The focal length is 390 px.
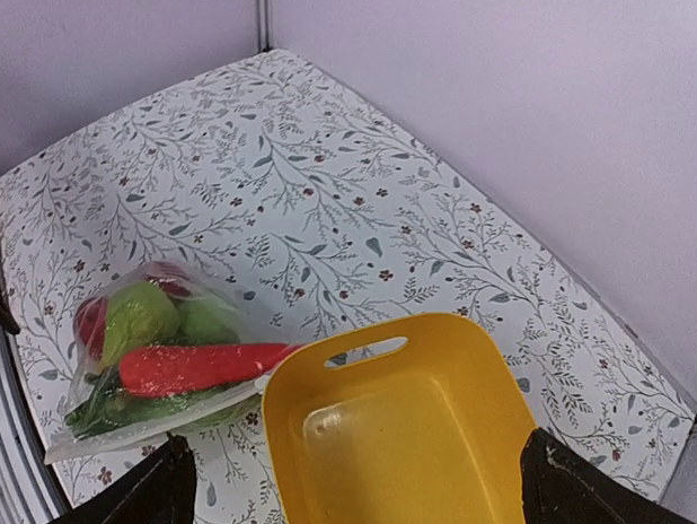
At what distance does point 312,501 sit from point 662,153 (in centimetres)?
54.2

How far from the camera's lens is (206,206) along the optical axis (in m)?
0.524

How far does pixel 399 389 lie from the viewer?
15.85 inches

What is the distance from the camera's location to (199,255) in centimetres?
47.7

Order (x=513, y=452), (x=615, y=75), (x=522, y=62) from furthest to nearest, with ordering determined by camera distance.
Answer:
(x=522, y=62)
(x=615, y=75)
(x=513, y=452)

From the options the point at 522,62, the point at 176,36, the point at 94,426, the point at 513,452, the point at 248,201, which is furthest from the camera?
the point at 176,36

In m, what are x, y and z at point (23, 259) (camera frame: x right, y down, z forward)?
(-0.502, -0.004, 0.445)

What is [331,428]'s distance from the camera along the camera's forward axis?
0.374 meters

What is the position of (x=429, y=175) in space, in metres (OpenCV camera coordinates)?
(0.129, -0.138, 0.594)

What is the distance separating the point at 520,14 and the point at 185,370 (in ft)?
1.785

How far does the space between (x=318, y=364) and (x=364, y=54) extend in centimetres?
56.4

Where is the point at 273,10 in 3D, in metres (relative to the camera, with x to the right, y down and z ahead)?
(-0.176, -0.585, 0.754)

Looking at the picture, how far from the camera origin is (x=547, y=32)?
0.370 m

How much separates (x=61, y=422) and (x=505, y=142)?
697 mm

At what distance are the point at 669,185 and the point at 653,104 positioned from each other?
100 mm

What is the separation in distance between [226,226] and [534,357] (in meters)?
0.440

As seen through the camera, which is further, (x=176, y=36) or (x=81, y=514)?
(x=176, y=36)

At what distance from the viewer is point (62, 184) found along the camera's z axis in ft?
1.741

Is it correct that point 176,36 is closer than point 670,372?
No

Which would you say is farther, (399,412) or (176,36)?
(176,36)

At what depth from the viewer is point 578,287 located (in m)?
0.499

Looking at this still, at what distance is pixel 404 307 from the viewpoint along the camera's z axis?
1.513 feet

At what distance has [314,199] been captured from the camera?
0.545 metres
